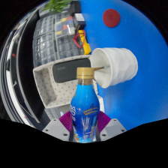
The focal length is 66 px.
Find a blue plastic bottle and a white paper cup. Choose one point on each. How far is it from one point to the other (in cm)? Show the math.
Blue plastic bottle: at (85, 109), depth ≈ 8.8 cm
White paper cup: at (116, 66), depth ≈ 9.4 cm
Offset in the image plane ≈ 8.2 cm
Depth offset = 9.4 - 8.8 = 0.6 cm
Straight-line distance = √(offset in the image plane² + depth offset²) = √(8.2² + 0.6²) = 8.2 cm
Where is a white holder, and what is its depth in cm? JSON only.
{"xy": [49, 81], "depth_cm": 38.6}
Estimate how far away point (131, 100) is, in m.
0.160
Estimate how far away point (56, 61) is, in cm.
30.5
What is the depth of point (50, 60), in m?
0.382
